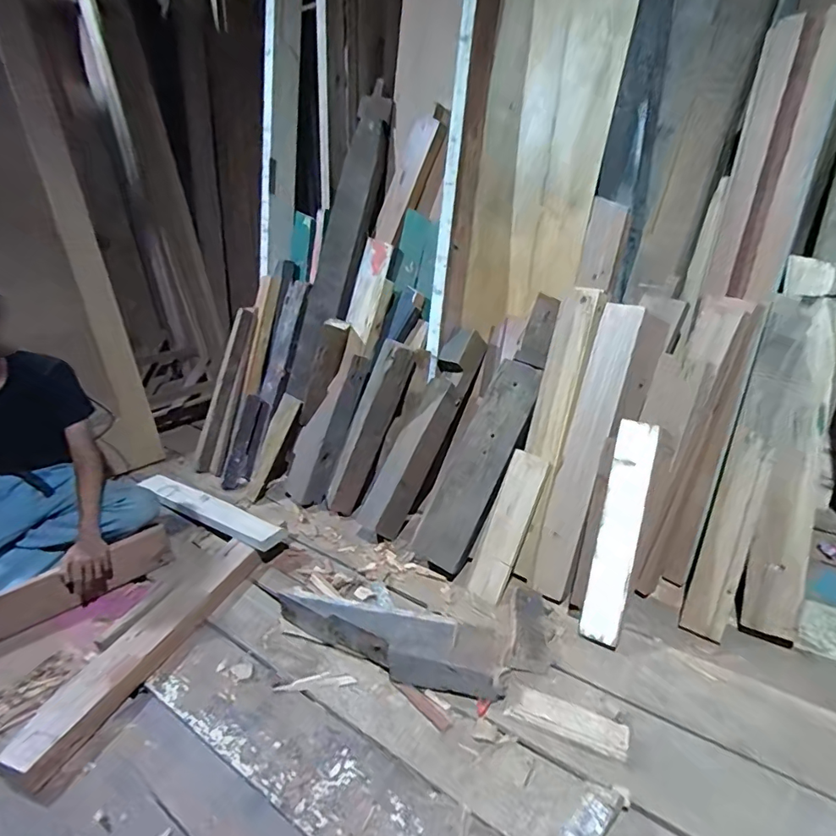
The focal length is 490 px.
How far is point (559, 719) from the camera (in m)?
0.90
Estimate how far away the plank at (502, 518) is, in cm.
123.5
